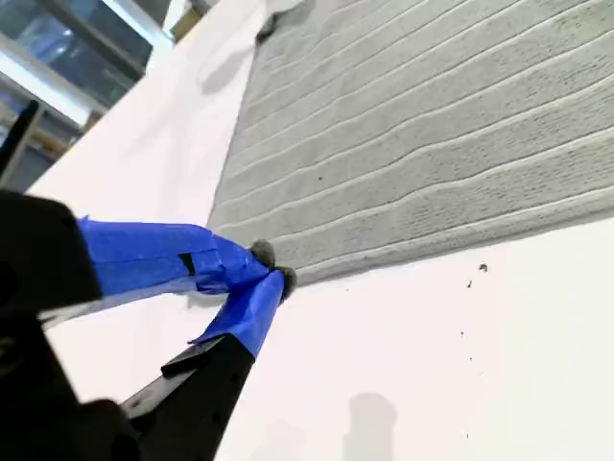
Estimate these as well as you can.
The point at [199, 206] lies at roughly 36.1 cm from the camera.
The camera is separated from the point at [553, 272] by 16.1 cm.
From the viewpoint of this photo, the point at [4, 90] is 241.2 cm away.
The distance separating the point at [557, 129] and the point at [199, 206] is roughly 26.7 cm.
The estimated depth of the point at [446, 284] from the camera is 18.5 cm.
